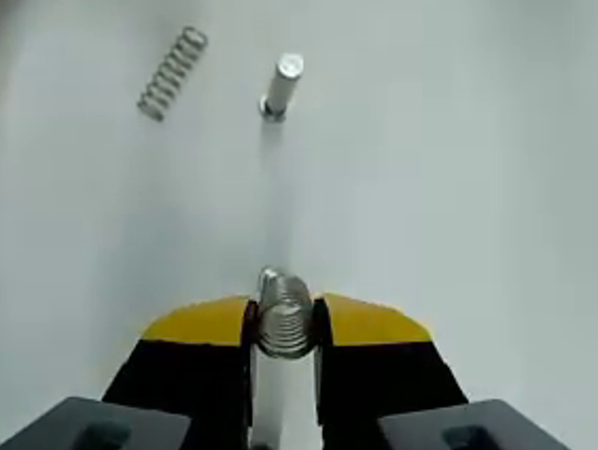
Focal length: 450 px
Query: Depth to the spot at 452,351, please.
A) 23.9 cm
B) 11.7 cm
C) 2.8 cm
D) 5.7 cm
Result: A)
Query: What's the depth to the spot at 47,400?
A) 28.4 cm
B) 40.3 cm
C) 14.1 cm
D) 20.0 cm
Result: D)
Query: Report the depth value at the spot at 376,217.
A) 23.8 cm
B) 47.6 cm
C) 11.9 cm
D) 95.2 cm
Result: A)
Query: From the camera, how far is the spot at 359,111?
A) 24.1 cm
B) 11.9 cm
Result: A)
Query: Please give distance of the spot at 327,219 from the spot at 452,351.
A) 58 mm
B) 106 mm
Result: B)
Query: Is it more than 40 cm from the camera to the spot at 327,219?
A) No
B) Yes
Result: A)
